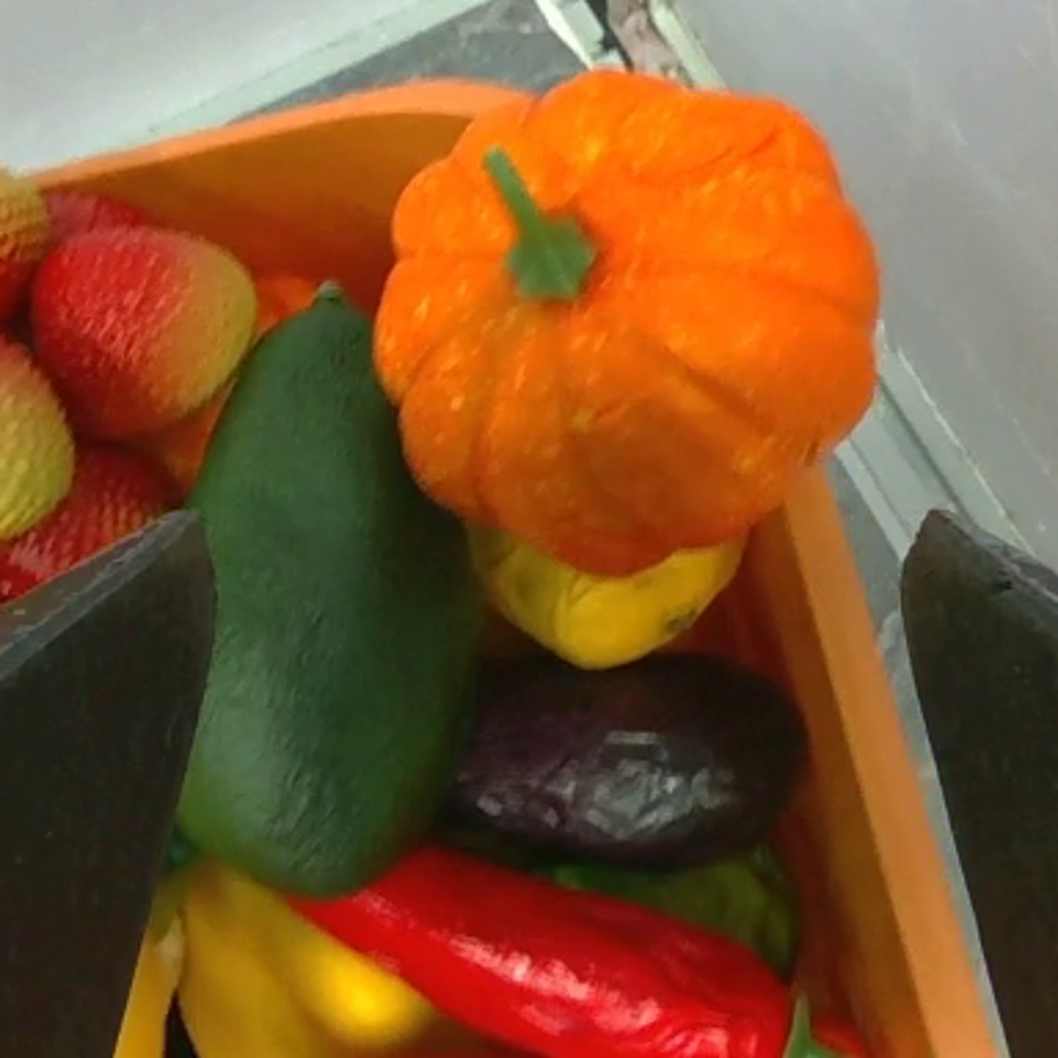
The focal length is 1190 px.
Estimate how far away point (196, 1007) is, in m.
0.243
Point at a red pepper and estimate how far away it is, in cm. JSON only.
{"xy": [568, 962], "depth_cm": 20.4}
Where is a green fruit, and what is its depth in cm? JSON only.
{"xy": [329, 588], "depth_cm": 18.5}
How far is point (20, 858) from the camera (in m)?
0.095
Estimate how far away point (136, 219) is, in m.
0.242
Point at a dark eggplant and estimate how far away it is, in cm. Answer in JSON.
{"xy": [624, 759], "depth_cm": 22.5}
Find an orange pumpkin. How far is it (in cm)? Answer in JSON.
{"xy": [637, 356], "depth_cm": 16.0}
